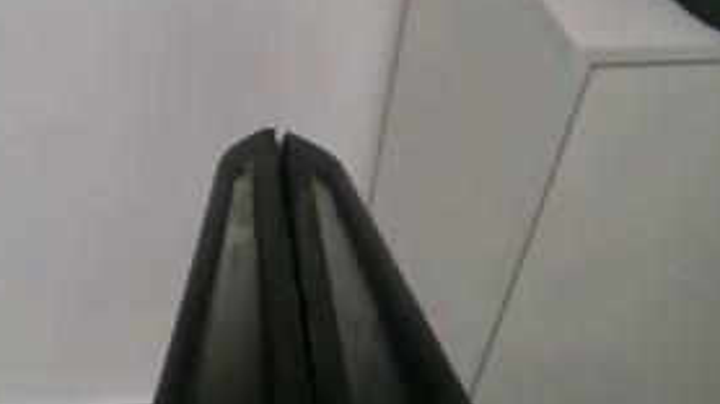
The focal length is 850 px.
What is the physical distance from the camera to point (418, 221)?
75.0 centimetres

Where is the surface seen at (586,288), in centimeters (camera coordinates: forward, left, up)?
(59.0, -14.3, -5.7)

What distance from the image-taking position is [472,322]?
634 millimetres

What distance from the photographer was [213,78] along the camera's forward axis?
779 millimetres

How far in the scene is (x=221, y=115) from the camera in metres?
0.806

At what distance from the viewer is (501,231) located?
0.582 m

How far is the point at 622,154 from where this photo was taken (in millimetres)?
510

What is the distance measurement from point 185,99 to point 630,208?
419 mm

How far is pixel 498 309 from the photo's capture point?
59.4 centimetres

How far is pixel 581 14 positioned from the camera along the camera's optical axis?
489 mm

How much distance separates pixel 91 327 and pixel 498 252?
0.571m

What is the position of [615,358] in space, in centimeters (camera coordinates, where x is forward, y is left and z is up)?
(66.1, -18.0, -11.5)

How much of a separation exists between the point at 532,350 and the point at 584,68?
237mm

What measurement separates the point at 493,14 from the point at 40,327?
0.655 meters

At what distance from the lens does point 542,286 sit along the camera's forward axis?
578 mm

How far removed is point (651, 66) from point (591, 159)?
0.202 ft

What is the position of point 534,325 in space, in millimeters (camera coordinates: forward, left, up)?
(607, -114, -84)
